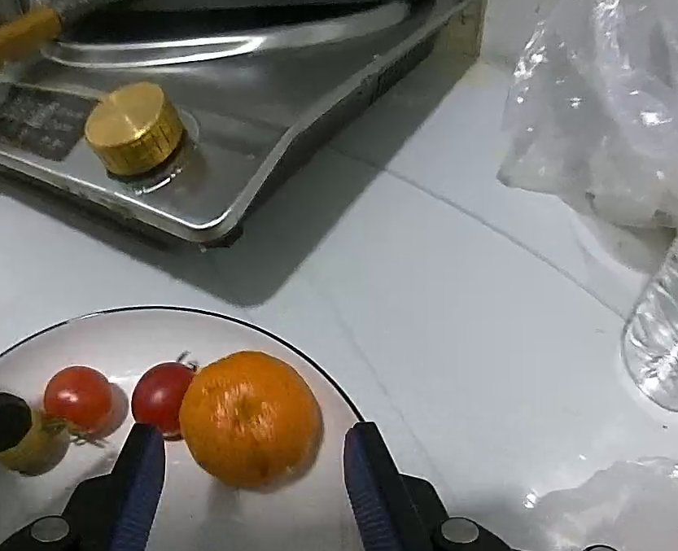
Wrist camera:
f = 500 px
Of point column 183, row 349 and point column 162, row 5, the one nearer the lens is point column 183, row 349.
Along the camera's viewing axis, point column 630, row 513 is 16 cm out.
The camera sees point column 29, row 275 at a depth of 24 cm.
From the lens, point column 237, row 285 is about 25 cm away.
Point column 162, row 5 and point column 649, row 441 sit about 37 cm from each other.
The scene depth at point column 649, row 441 is 19 cm.
The image puts point column 576, row 298 at a depth of 25 cm.
